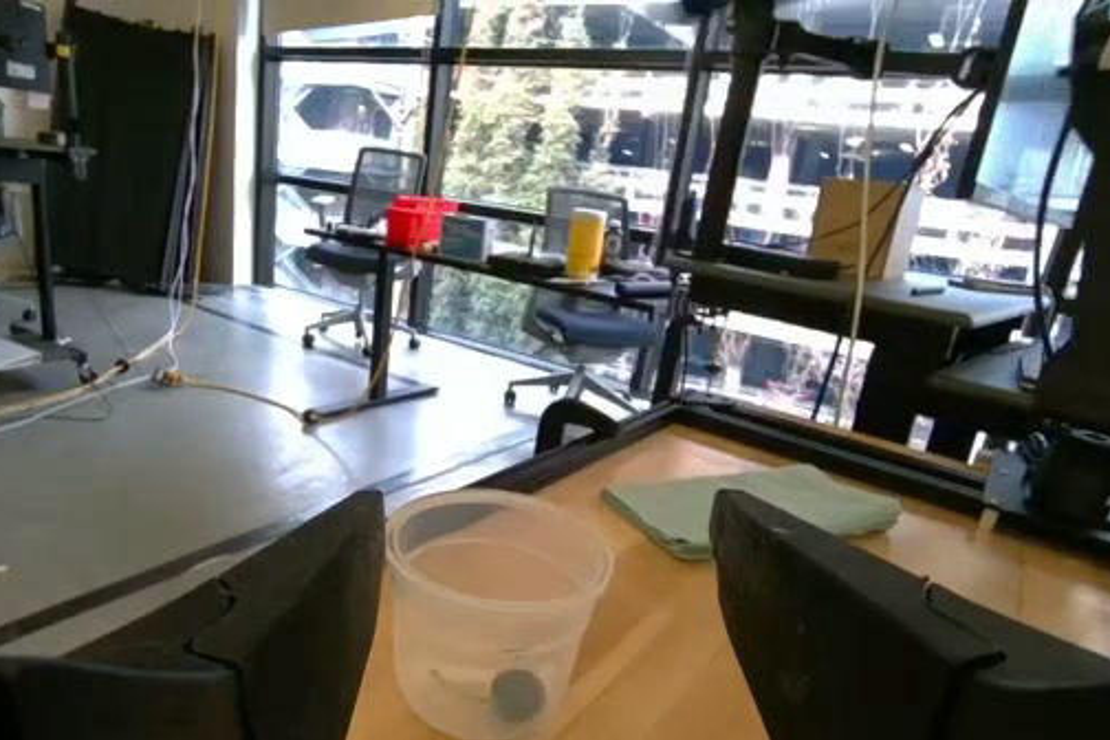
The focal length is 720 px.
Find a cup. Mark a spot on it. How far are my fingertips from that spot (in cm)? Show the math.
Where the fingertips would meet: pixel (553, 528), depth ≈ 11.0 cm
Cup: pixel (487, 613), depth ≈ 28.8 cm
Ahead = object depth - fingertip depth = 28.8 - 11.0 = 17.8 cm
Right of the fingertips ≈ -1.0 cm
Down from the fingertips ≈ 6.6 cm
Total distance = √(ahead² + right² + down²) = √(17.8² + (-1.0)² + 6.6²) = 19.0 cm
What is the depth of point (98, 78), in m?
4.180
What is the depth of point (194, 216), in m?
4.532
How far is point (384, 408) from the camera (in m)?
3.139
